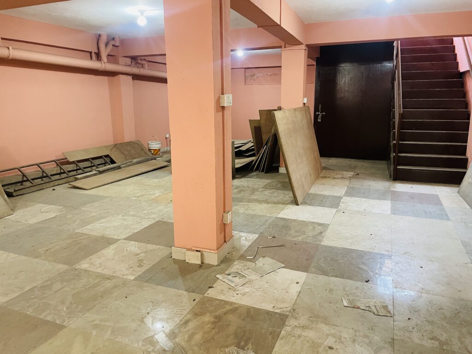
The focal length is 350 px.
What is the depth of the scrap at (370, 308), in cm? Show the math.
Endpoints: (341, 300), (390, 310)
True size ≈ 32.9 cm
Size in the image = √((390 − 341)² + (310 − 300)²) = 50 px
Depth = focal length × true size ÷ size in the image = 350 × 32.9 ÷ 50 = 230.3 cm
